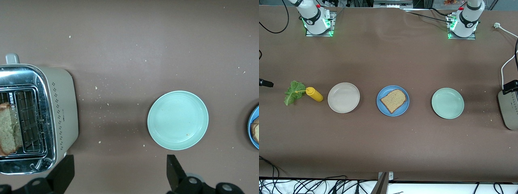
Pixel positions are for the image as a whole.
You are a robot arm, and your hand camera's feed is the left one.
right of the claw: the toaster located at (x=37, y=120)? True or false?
false
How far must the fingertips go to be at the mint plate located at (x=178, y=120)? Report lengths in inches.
15.6 inches
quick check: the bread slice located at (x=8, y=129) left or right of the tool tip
left
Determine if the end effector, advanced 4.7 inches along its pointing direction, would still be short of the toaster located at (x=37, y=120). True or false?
true
